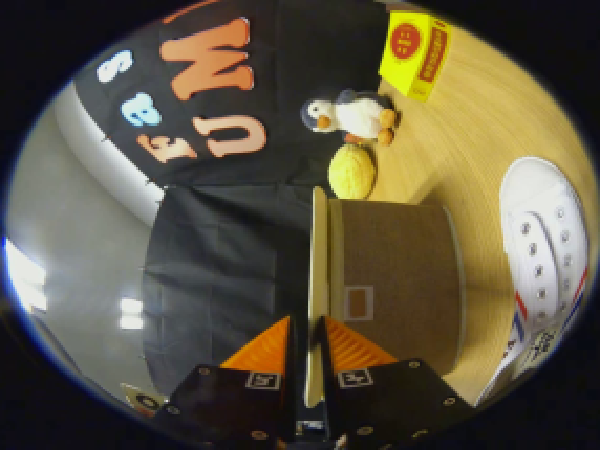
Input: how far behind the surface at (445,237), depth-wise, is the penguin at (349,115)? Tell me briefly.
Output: Approximately 177 mm.
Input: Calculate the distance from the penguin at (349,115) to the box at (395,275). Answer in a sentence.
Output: My estimate is 394 mm.
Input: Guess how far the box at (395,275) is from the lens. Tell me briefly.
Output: Depth: 189 mm.
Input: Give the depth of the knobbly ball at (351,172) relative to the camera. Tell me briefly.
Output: Maybe 502 mm.
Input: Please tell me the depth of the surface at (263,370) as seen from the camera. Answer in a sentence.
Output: The camera is 69 mm from the surface at (263,370).
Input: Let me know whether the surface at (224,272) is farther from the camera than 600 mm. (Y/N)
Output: Y
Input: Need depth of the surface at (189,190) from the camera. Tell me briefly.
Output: About 1191 mm.
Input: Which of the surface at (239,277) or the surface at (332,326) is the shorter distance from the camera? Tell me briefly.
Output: Closer: the surface at (332,326)
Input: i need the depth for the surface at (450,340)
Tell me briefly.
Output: 147 mm, roughly.
